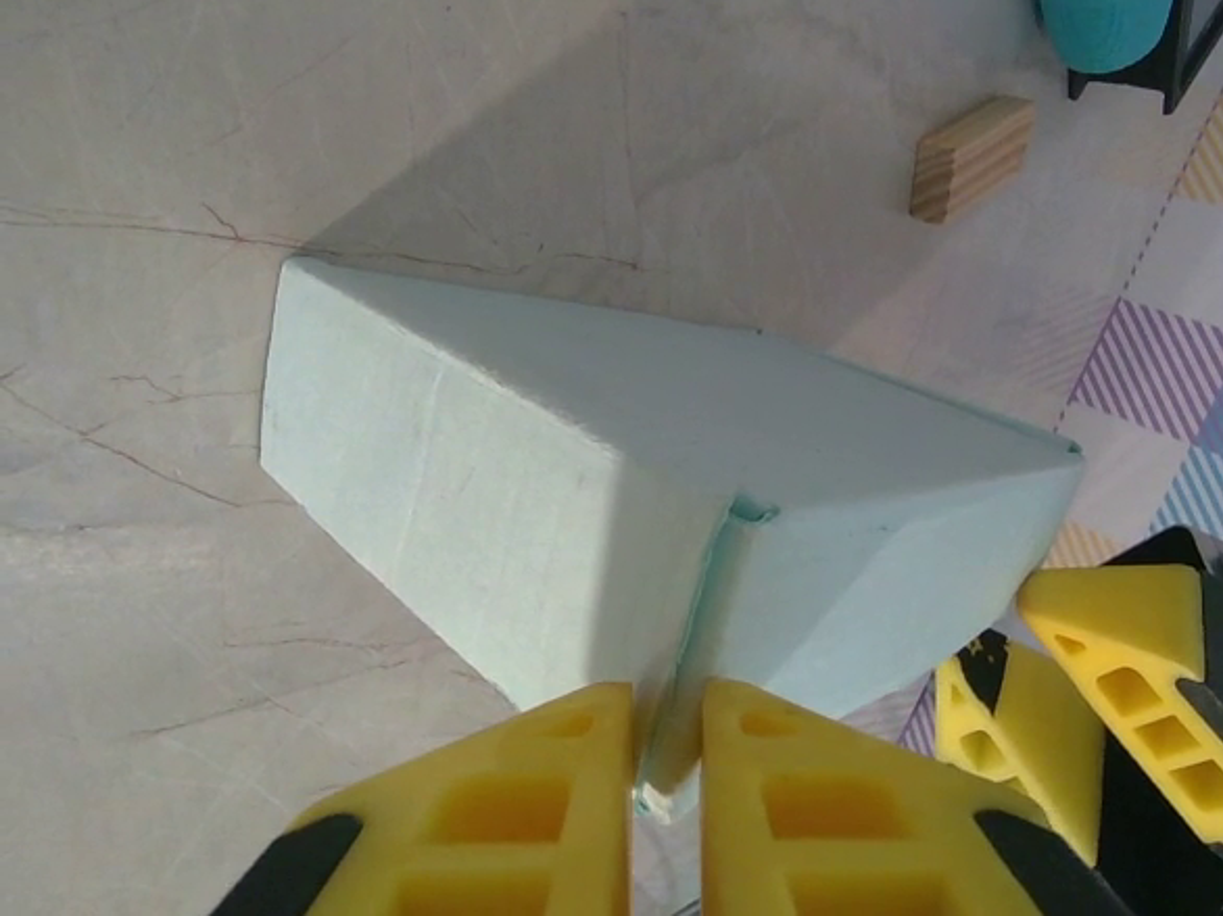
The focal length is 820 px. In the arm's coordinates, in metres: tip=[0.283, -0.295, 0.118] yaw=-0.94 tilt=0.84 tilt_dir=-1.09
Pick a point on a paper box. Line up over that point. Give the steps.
Paper box: pixel (627, 520)
Where the gripper would land: (501, 606)
Error right in the image ≈ 0.008 m
Error up in the image ≈ 0.019 m
Image right, in the arm's axes = (cos(yaw), sin(yaw)) = (cos(-0.94), sin(-0.94)) = (0.590, -0.808)
Image up, in the arm's axes = (-sin(yaw), cos(yaw)) = (0.808, 0.590)
Move = error right × image right + error up × image up = 0.008 × (0.590, -0.808) + 0.019 × (0.808, 0.590) = (0.020, 0.005) m
New position = tip + move = (0.283, -0.295) + (0.020, 0.005) = (0.303, -0.290) m
Length of the move = √(0.020² + 0.005²) = 0.021 m
Lined up before the move (within 0.02 m)? 0.021 ≥ 0.02, so no
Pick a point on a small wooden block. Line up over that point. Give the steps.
Small wooden block: pixel (971, 157)
Where the gripper would land: (501, 606)
Error right in the image ≈ 0.247 m
Error up in the image ≈ 0.001 m
Image right, in the arm's axes = (cos(yaw), sin(yaw)) = (cos(-0.94), sin(-0.94)) = (0.590, -0.808)
Image up, in the arm's axes = (-sin(yaw), cos(yaw)) = (0.808, 0.590)
Move = error right × image right + error up × image up = 0.247 × (0.590, -0.808) + 0.001 × (0.808, 0.590) = (0.147, -0.199) m
New position = tip + move = (0.283, -0.295) + (0.147, -0.199) = (0.430, -0.494) m
Length of the move = √(0.147² + (-0.199)²) = 0.247 m
Lined up before the move (within 0.02 m)? 0.247 ≥ 0.02, so no
